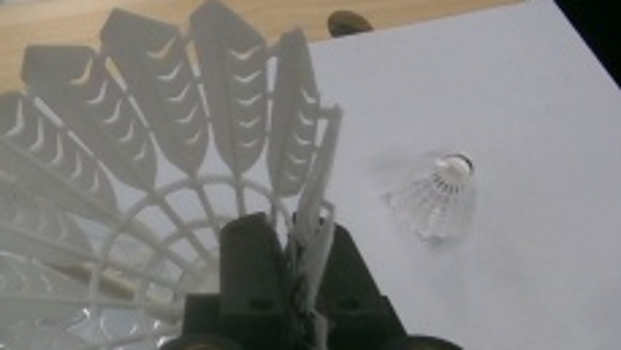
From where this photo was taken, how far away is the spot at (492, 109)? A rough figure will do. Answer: About 57 centimetres.
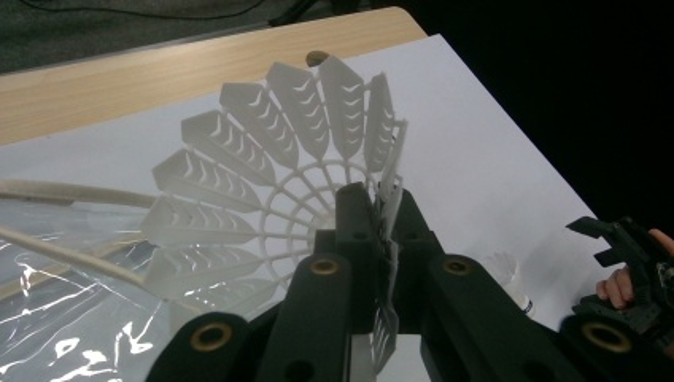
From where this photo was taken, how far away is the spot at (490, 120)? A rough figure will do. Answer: About 56 centimetres.
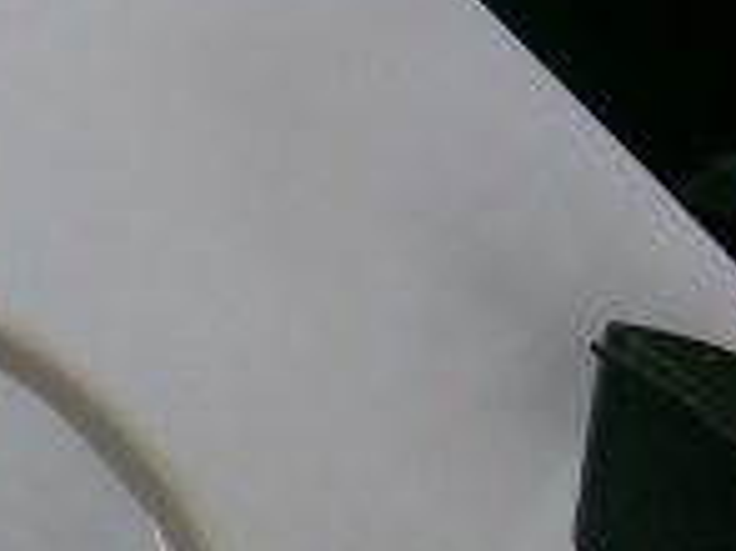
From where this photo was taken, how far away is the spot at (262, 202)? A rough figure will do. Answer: About 48 centimetres.
